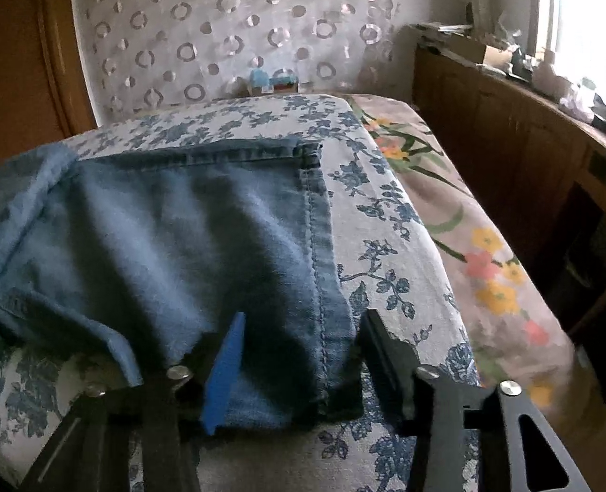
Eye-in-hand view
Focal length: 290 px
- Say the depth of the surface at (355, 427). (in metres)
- 0.100 metres from the camera.
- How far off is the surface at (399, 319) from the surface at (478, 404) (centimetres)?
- roughly 7.7 centimetres
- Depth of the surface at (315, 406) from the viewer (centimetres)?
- Estimated at 10.0 centimetres.
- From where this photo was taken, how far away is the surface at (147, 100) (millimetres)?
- 1832 millimetres.
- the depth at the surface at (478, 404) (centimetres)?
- About 6.2 centimetres.
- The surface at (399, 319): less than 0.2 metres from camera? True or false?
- True
